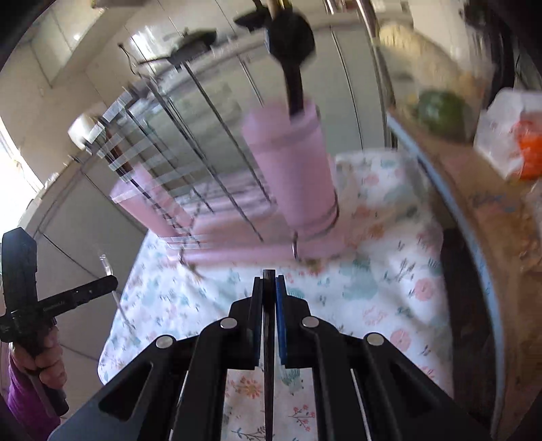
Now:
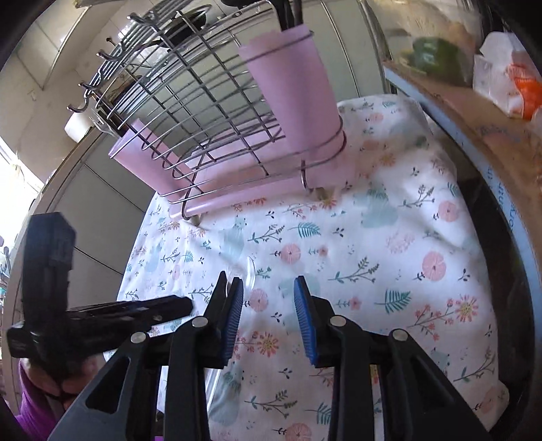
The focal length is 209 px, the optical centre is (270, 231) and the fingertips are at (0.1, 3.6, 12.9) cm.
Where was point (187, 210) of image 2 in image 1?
[184, 256]
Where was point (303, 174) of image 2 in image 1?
[295, 246]
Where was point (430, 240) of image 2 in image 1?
[401, 317]
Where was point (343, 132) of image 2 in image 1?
[337, 206]
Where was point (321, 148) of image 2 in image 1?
[313, 224]
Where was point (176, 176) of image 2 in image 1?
[174, 226]
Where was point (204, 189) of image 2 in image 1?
[201, 242]
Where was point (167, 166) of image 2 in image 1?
[166, 218]
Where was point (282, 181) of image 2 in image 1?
[275, 247]
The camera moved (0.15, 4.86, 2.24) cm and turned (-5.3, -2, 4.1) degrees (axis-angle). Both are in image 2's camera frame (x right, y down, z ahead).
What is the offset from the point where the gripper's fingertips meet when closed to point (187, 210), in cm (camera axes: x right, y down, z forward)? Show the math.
Same point in image 1: (184, 256)
Lens distortion: too large to triangulate
Estimated depth ≈ 27.0 cm
Right of the camera ≈ -11.4 cm
Down from the camera ≈ -2.8 cm
From the fingertips = (right, down, depth) - fingertips = (-11.4, -2.8, 27.0) - (0.1, 3.6, 12.9) = (-11.5, -6.4, 14.1) cm
Between the fingers? no
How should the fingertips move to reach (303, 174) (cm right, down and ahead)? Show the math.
Same point in image 1: (295, 246)
Lens distortion: small
With the camera's turn undone = (295, 246) rotated by (5.3, 2, -4.1) degrees = (303, 225)
Disparity in y = 225 - 174 = 51 px
Pixels from centre = 225 - 231 = -6 px
Depth = (focal length × move down - pixels from centre × move ahead) / disparity = (209 × 4.86 - (-6) × 2.24) / 51 = (1015.74 - (-13.44)) / 51 = 1029.18 / 51 = 20.2 cm
Right of the camera = (x - centre x) × depth / focal length = (303 - 270) × 20.2 / 209 = 3.2 cm
Down from the camera = (y - centre y) × depth / focal length = (174 - 231) × 20.2 / 209 = -5.5 cm
From the fingertips = (right, down, depth) - fingertips = (3.2, -5.5, 20.2) - (0.1, 3.6, 12.9) = (3.1, -9.1, 7.3) cm
Between the fingers? no
